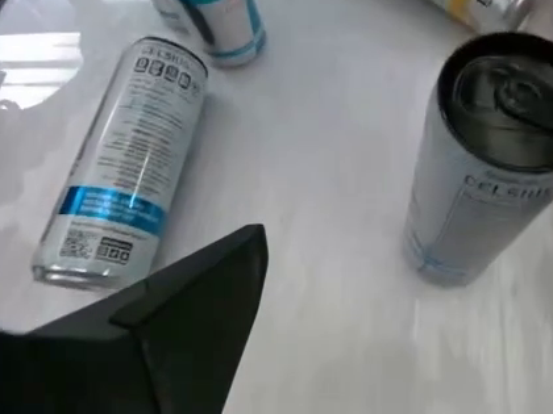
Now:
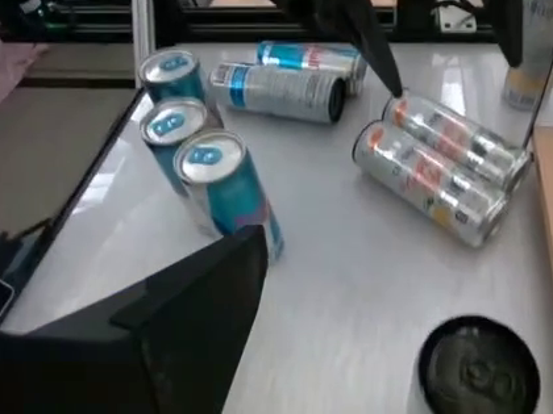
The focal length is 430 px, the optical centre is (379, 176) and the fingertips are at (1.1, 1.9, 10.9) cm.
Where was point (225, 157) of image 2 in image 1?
out of view
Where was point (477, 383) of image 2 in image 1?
[520, 104]
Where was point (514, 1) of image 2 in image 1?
out of view
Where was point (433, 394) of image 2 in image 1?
[456, 115]
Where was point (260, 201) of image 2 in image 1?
out of view
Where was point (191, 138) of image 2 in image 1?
out of view
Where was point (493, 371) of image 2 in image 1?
[541, 94]
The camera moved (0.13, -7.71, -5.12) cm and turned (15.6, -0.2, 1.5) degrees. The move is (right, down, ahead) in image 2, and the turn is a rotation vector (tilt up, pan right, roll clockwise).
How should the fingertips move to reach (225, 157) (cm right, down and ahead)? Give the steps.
Match in image 1: out of view, so can't triangulate
Estimated depth ≈ 30.9 cm
Right of the camera = (x − centre x) × depth / focal length = (225 − 379) × 30.9 / 430 = -11.1 cm
Down from the camera = (y − centre y) × depth / focal length = (157 − 176) × 30.9 / 430 = -1.4 cm
From the fingertips = (right, down, depth) − fingertips = (-11.1, -1.4, 30.9) − (1.1, 1.9, 10.9) = (-12.2, -3.3, 20.0) cm
If I closed now, would that point be between the fingertips? no
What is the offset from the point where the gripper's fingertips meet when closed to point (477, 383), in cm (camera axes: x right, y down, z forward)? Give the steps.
Match in image 1: (520, 104)
Lens distortion: small
Corrected for the turn = (520, 104) rotated by (-15.6, 0.2, -1.5) degrees = (520, 218)
Shift in y = 218 − 383 = -165 px
Pixels from centre = 218 − 176 = 42 px
Depth = (focal length × move down − pixels from centre × move ahead) / shift = (430 × (-7.71) − 42 × (-5.12)) / (-165) = (-3315.3 − (-215.04)) / (-165) = -3100.26 / (-165) = 18.8 cm
Right of the camera ≈ 4.3 cm
Down from the camera ≈ 9.2 cm
From the fingertips = (right, down, depth) − fingertips = (4.3, 9.2, 18.8) − (1.1, 1.9, 10.9) = (3.2, 7.3, 7.9) cm
If I closed now, would that point be between the fingertips? no
